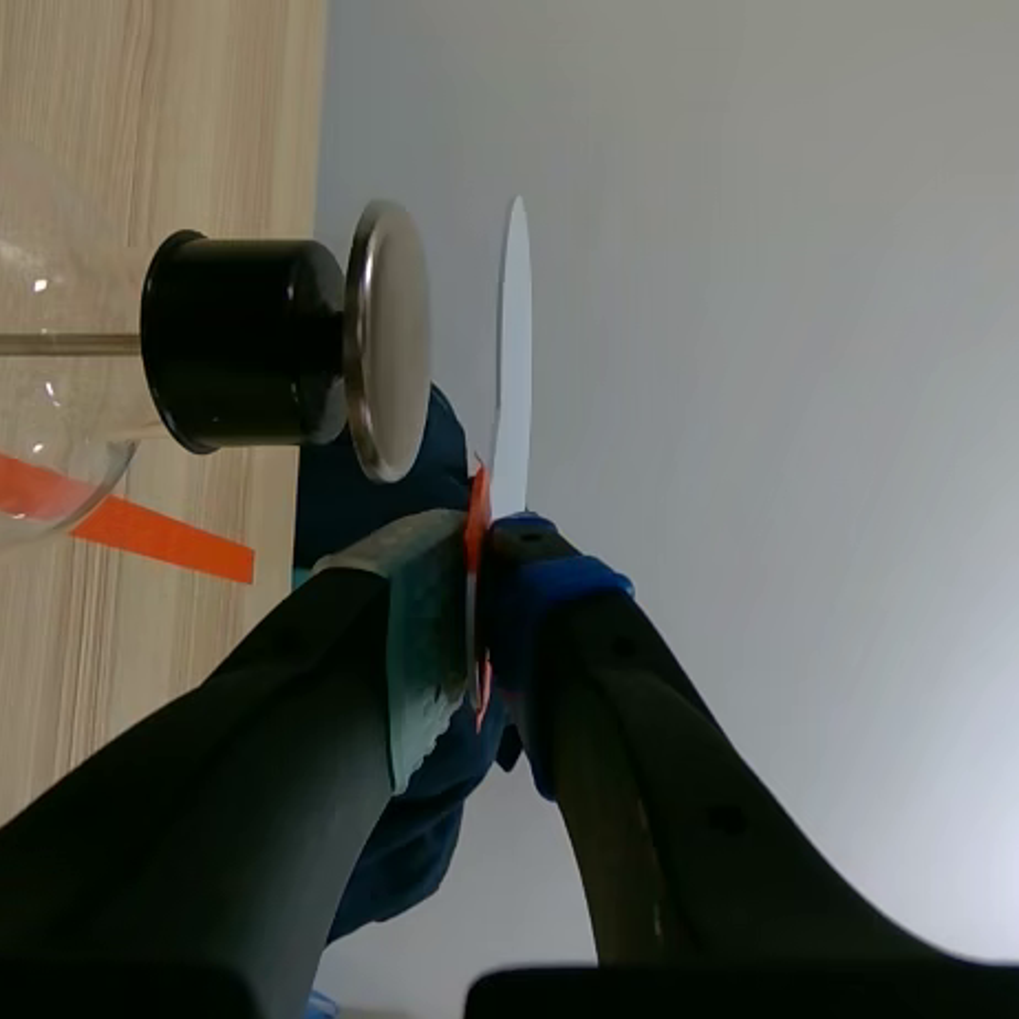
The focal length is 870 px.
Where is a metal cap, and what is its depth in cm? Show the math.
Position in the image: (387, 338)
Endpoints: (388, 201), (388, 481)
Span in pixels = 481 - 201 = 280 px
Actual span ≈ 4.8 cm
Depth = focal length × actual span / span in pixels = 870 × 4.8 / 280 = 14.9 cm
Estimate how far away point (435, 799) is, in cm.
59.2
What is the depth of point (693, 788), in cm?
6.7
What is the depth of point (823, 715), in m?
1.294
